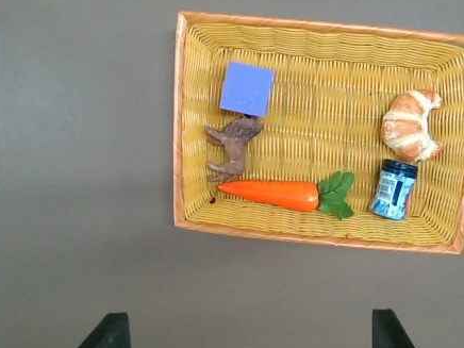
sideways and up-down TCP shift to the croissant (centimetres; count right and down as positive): (18.0, -7.3)
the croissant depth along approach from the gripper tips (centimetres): 39.5
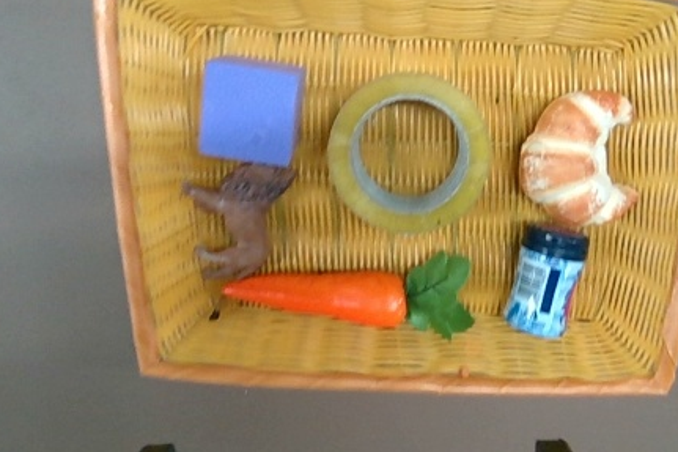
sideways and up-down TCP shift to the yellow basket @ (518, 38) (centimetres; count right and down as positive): (9.9, -16.3)
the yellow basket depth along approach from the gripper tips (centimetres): 28.9
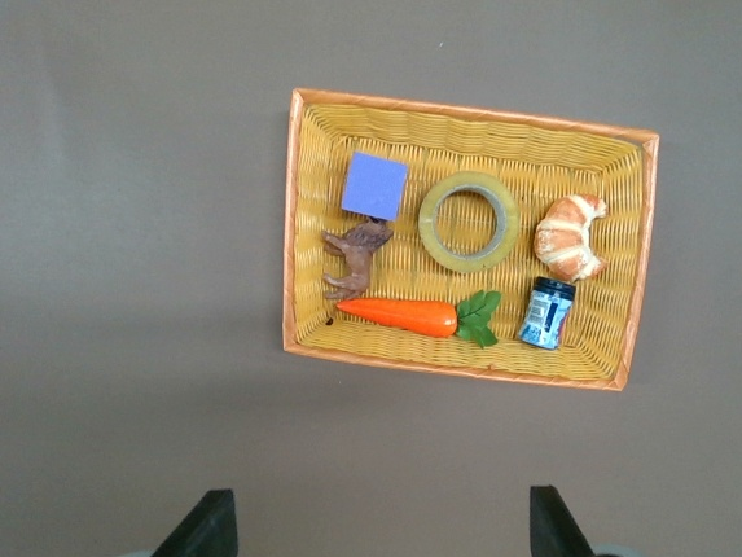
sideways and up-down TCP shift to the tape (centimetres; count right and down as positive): (8.6, -15.4)
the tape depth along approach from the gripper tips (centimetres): 40.4
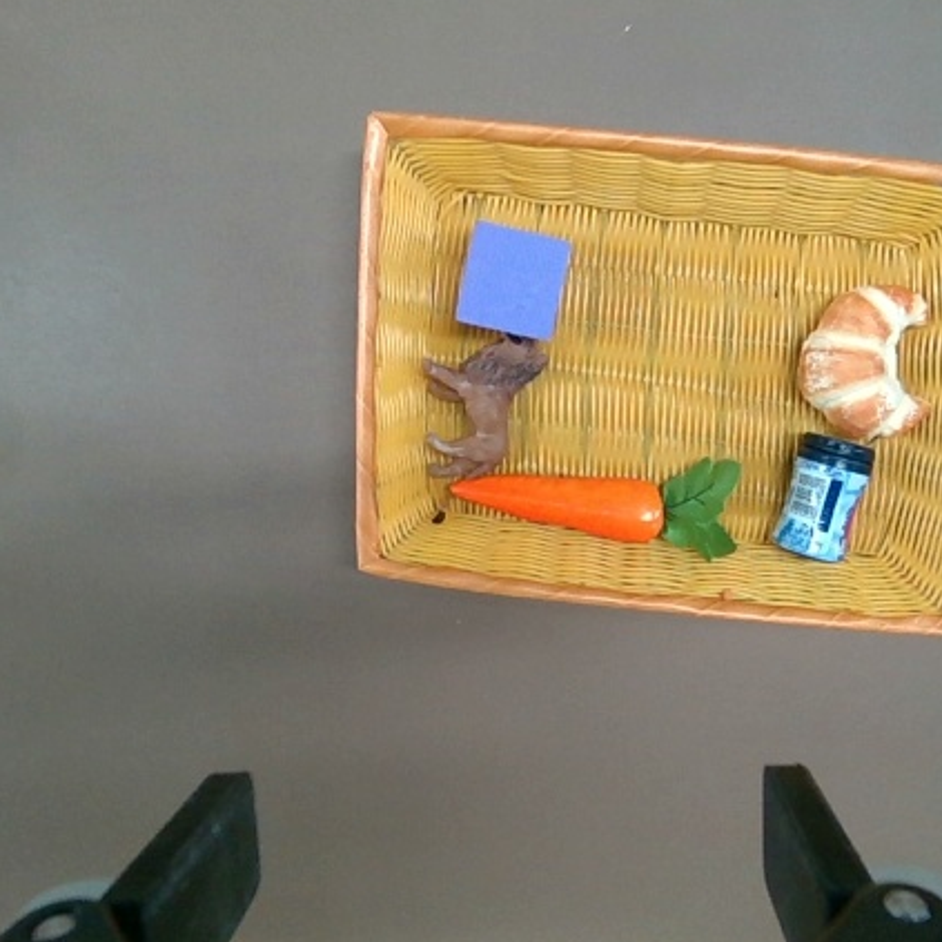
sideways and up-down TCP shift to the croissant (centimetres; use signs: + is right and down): (19.0, -7.0)
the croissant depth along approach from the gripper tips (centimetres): 38.5
